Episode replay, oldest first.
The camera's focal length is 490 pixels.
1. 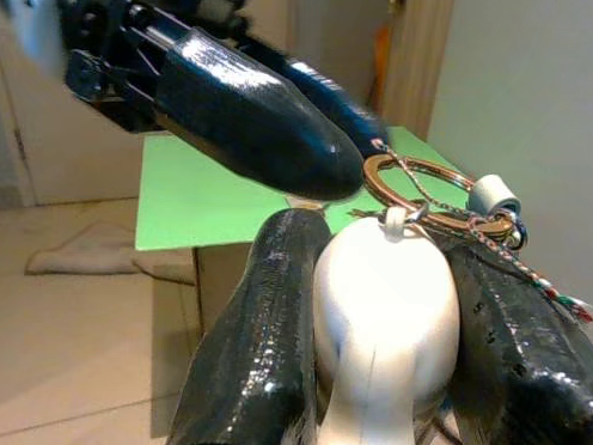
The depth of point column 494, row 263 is 2.8 inches.
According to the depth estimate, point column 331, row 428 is 2.8 inches from the camera.
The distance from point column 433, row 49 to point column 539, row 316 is 42.3 inches.
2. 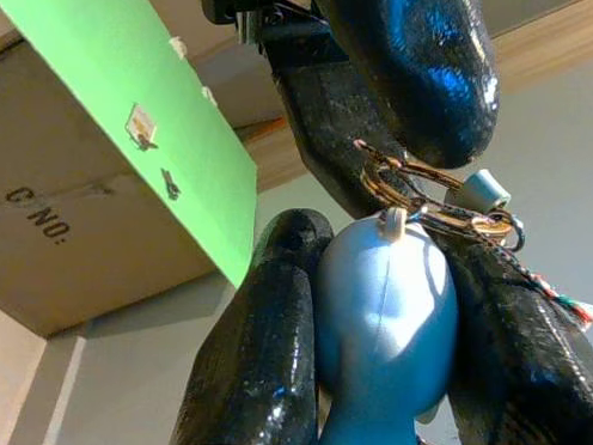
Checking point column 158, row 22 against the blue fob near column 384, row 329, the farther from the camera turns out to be point column 158, row 22.
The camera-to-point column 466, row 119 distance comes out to 2.7 inches.
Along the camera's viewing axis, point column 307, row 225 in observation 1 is 3.2 inches out.
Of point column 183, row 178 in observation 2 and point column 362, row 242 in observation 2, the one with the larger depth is point column 183, row 178 in observation 2.
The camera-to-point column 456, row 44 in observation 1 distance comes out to 34.0 inches.
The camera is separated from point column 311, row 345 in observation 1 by 2.6 inches.
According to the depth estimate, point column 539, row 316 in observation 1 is 2.4 inches from the camera.
